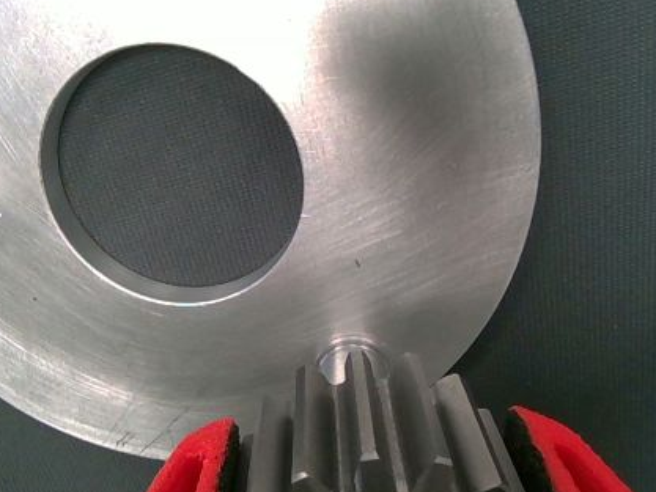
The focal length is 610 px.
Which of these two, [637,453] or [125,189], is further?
[637,453]

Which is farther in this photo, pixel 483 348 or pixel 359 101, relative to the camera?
pixel 483 348

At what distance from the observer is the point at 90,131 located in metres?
0.116

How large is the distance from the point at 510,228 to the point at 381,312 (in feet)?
0.097

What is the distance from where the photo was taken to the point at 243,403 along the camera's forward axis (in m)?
0.131

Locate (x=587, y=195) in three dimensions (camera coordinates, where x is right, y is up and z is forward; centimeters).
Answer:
(5.1, 1.0, 12.0)

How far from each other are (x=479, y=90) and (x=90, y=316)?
0.288 feet

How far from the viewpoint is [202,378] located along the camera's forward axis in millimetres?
129

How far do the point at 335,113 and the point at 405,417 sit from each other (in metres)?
0.054

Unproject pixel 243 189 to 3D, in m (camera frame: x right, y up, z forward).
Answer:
(-0.017, 0.011, 0.120)

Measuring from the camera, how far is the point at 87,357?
12.8 centimetres

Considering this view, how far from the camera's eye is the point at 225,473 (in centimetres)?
7.9

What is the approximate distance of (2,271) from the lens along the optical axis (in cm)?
12.1

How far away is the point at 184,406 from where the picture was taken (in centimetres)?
13.2

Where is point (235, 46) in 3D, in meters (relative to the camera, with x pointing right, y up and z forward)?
(-0.016, 0.033, 0.104)

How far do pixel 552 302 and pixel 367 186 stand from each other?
49mm

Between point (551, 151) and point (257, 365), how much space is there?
7.2cm

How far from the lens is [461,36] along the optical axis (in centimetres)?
10.3

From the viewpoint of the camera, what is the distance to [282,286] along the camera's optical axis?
12.1 centimetres

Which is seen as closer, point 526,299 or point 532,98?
point 532,98
